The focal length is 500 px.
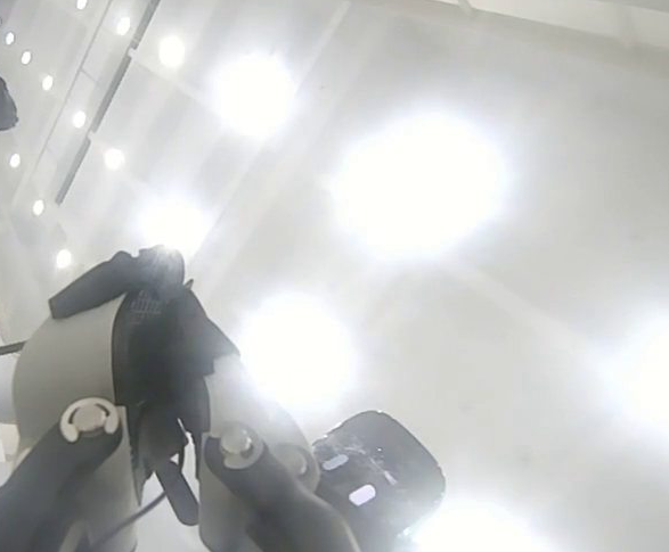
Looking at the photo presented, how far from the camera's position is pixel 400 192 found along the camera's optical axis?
4.28 m

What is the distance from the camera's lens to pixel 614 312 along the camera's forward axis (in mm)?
3416

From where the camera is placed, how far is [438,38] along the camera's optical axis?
14.774 ft

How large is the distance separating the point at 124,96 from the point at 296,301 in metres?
3.43

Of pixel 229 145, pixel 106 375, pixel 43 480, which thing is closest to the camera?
pixel 43 480

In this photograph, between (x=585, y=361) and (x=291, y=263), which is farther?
(x=291, y=263)

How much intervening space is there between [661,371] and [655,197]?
937mm

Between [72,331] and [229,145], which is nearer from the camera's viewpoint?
[72,331]

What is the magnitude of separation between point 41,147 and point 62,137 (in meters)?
0.33

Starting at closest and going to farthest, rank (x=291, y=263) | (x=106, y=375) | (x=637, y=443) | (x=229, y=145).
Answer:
(x=106, y=375), (x=637, y=443), (x=291, y=263), (x=229, y=145)

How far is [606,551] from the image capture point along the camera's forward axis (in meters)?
3.26

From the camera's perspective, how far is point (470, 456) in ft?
11.83

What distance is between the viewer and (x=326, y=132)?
474.2 cm

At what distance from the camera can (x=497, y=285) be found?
3766mm

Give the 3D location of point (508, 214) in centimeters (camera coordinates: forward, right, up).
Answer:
(383.3, 100.8, 37.2)

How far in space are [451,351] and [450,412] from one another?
1.346 ft

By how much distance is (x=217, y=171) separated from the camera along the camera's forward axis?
16.864ft

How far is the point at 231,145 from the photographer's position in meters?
5.13

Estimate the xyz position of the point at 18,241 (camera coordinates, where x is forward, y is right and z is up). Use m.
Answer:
(5.826, -4.122, 0.485)

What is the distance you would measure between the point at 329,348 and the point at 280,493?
4.32 meters

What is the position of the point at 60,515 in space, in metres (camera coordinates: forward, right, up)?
(0.071, -0.044, -0.039)

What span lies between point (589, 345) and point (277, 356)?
224.5cm

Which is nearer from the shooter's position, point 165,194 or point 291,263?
point 291,263
